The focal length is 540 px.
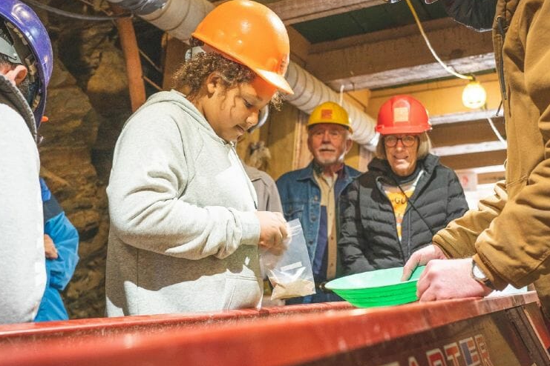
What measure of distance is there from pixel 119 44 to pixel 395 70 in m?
3.33

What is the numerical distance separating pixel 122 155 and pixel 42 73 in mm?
472

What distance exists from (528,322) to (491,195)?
0.60 metres

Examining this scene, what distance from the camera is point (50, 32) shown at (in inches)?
221

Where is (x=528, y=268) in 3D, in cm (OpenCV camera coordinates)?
(63, 21, 133)

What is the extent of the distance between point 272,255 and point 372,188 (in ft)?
6.93

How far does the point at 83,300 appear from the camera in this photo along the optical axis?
17.7 ft

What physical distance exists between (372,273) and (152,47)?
440cm

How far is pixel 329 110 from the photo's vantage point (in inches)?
211

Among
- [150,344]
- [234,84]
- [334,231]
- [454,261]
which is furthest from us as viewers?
[334,231]

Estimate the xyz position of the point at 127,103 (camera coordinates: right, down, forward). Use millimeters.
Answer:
(-1565, -846, 5742)

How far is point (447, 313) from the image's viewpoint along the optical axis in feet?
4.08

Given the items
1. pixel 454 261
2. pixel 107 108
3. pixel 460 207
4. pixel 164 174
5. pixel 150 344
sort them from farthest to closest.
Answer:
pixel 107 108 → pixel 460 207 → pixel 164 174 → pixel 454 261 → pixel 150 344

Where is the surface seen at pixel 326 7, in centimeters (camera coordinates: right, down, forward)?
(48, -163, 502)

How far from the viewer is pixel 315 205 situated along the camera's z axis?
15.6 ft

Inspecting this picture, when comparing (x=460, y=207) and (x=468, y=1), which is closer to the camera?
(x=468, y=1)

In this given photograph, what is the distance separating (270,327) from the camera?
1.99ft

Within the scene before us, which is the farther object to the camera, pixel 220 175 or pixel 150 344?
pixel 220 175

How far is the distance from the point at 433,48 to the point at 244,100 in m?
4.95

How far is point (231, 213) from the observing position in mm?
1922

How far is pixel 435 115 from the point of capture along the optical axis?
882 cm

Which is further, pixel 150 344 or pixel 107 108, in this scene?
pixel 107 108

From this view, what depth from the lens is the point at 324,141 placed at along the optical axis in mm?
5014
